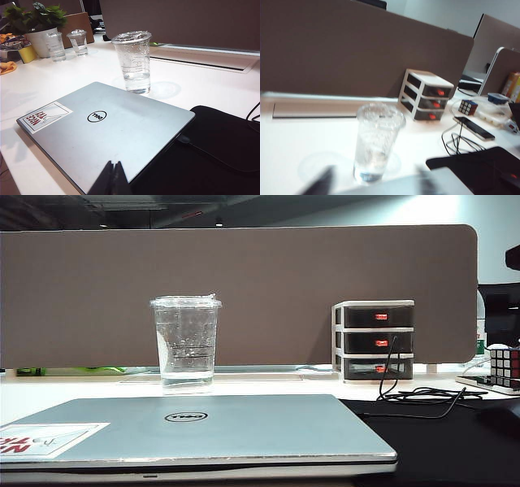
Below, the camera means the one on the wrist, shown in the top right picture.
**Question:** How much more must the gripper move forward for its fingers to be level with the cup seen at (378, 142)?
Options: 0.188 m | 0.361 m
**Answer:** 0.188 m

